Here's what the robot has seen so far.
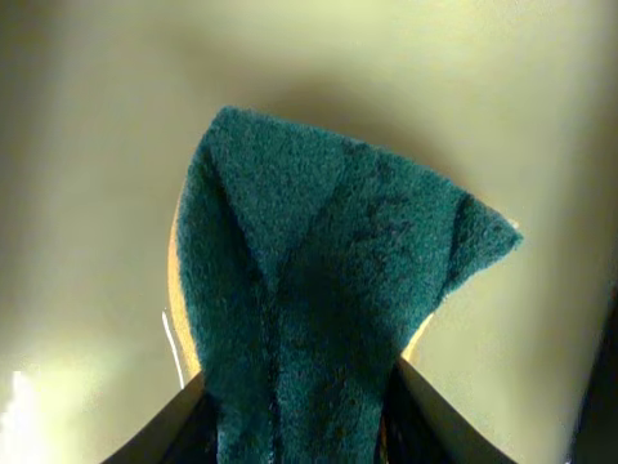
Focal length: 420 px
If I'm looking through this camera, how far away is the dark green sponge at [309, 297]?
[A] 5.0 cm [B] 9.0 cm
[B]

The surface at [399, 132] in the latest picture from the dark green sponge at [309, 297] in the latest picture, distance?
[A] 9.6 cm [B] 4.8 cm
[B]

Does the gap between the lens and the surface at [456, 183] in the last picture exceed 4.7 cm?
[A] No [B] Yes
[B]

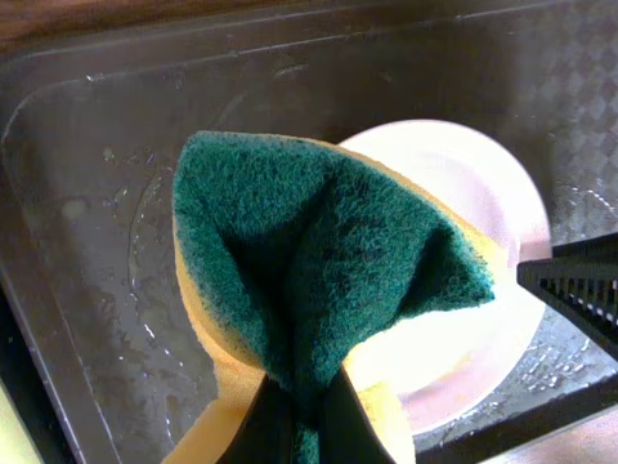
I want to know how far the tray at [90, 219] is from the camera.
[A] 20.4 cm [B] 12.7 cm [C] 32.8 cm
[A]

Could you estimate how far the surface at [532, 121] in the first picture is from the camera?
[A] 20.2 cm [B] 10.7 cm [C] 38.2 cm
[B]

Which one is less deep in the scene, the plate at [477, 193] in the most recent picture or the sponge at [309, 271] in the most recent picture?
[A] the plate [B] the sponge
[B]

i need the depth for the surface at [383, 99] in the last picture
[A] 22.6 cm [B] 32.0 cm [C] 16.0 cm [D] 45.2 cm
[A]

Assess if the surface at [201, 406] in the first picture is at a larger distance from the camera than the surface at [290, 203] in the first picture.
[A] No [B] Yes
[A]

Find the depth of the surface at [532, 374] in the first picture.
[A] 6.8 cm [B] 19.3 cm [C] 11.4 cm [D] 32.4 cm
[C]

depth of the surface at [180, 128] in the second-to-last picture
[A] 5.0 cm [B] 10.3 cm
[B]

